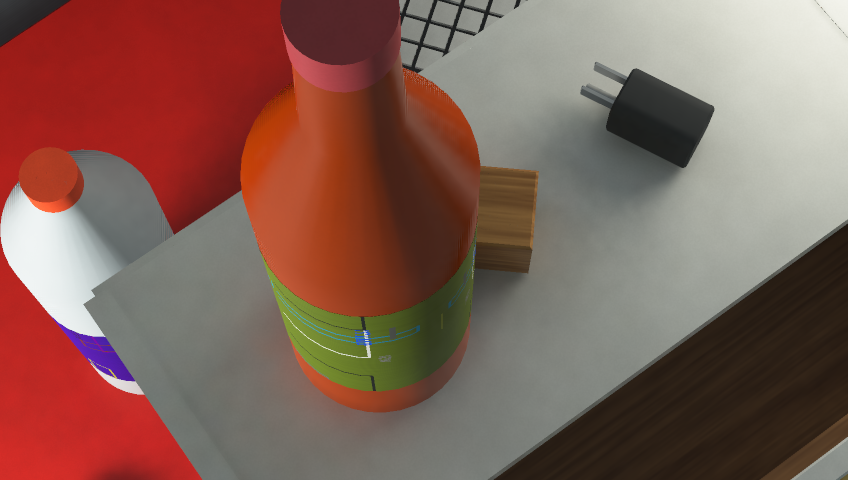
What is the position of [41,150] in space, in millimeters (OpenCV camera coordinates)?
(-195, -46, 846)

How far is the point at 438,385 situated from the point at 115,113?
22.59 inches

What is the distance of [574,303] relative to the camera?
704 mm

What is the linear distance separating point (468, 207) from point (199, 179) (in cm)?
67.8

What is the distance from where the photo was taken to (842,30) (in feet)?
2.433

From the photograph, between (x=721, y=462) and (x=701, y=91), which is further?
(x=721, y=462)

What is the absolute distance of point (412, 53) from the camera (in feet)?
3.879

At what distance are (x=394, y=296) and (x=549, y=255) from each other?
192 millimetres

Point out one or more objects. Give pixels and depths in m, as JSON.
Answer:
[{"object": "bottle", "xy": [364, 208], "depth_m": 0.487}, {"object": "cube", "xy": [506, 219], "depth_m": 0.679}]

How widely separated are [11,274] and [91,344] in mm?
179

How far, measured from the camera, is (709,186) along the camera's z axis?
720 mm

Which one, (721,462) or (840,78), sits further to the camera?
(721,462)

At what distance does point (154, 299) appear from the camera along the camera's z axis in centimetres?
70.6

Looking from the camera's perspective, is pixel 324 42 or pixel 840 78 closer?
pixel 324 42

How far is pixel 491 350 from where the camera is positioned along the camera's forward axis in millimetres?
698

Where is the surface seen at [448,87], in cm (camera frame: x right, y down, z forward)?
(1.1, -6.8, 73.5)

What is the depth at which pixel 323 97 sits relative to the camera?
0.435 m

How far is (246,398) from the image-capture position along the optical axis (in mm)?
692
